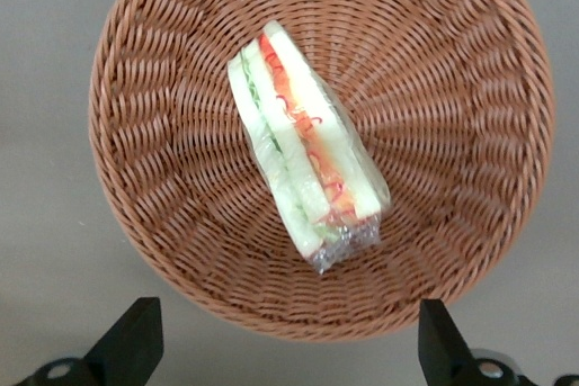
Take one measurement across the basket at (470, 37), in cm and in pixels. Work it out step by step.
True size ≈ 29.0 cm
Edge pixels: (89, 115), (553, 115)
Size in pixels = 553 - 89 = 464 px
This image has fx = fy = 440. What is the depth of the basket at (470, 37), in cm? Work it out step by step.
Distance from the camera = focal length × true size / size in pixels = 440 × 29.0 / 464 = 27.5 cm
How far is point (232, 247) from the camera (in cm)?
33.6
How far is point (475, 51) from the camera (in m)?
0.288
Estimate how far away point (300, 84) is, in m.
0.245
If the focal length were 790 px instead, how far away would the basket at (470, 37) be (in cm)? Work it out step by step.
Distance from the camera = focal length × true size / size in pixels = 790 × 29.0 / 464 = 49.4 cm
